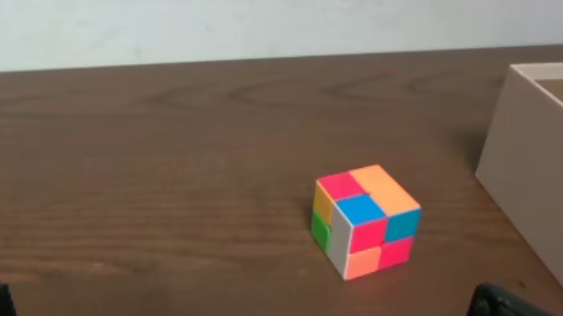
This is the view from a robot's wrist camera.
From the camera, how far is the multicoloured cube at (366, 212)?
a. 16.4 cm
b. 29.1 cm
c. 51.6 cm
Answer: b
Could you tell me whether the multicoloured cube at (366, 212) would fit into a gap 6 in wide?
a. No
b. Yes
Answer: b
